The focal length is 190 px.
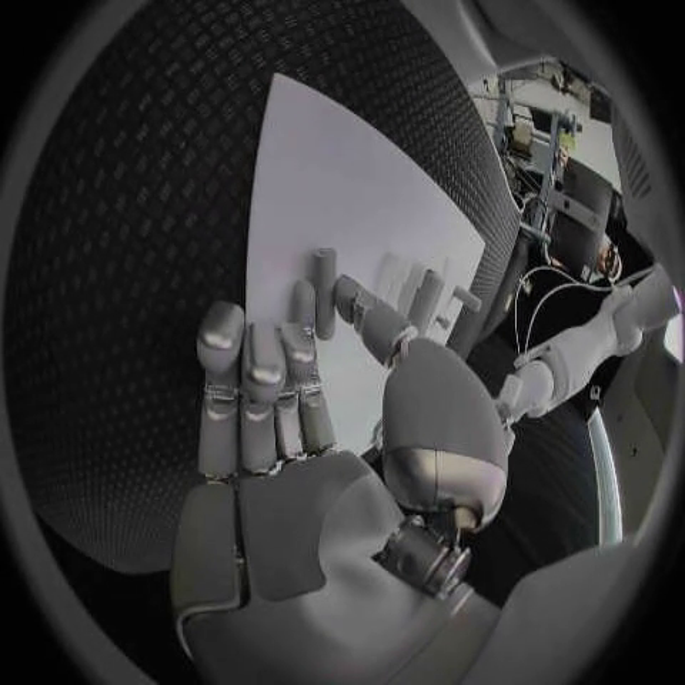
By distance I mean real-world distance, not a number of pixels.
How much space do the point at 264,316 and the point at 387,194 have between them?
0.113m

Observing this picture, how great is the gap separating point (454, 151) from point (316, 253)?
0.183 meters

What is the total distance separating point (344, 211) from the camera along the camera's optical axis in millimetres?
115

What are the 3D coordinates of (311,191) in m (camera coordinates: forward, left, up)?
(0.097, 0.015, 0.069)

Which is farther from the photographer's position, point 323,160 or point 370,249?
point 370,249

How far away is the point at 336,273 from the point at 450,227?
0.538ft

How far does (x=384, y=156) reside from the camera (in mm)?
109

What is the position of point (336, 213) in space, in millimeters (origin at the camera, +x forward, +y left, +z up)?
(112, 1, 65)

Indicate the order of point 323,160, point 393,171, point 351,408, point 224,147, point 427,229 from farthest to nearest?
point 351,408 → point 427,229 → point 393,171 → point 323,160 → point 224,147

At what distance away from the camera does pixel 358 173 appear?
106mm

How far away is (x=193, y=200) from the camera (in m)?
0.068

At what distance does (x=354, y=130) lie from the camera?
9.0cm

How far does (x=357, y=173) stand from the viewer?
4.16 inches

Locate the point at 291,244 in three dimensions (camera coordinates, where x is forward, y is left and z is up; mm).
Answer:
(106, 27, 46)

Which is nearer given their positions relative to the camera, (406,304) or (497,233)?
(406,304)

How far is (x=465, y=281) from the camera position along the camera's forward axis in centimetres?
28.9

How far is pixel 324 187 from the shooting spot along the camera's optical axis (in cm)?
10.0

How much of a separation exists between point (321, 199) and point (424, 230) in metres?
0.117

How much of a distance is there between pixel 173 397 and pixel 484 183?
41.9 centimetres

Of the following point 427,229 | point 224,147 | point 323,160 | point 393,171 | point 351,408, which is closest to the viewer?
point 224,147

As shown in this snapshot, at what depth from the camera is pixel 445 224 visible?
0.182m

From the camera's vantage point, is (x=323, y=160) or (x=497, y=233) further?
(x=497, y=233)

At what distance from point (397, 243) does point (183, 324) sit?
0.168m
